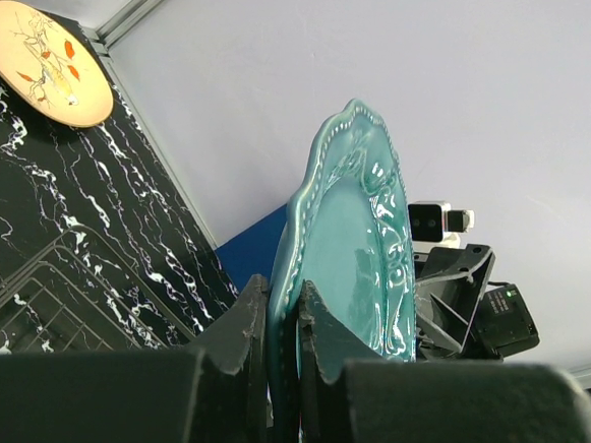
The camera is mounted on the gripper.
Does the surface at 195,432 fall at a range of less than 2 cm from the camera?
No.

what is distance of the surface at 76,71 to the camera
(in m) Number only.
0.642

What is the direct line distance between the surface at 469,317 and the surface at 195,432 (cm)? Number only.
33.0

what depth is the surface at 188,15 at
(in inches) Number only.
30.0

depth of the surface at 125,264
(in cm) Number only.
56.7

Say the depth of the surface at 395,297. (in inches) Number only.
10.0

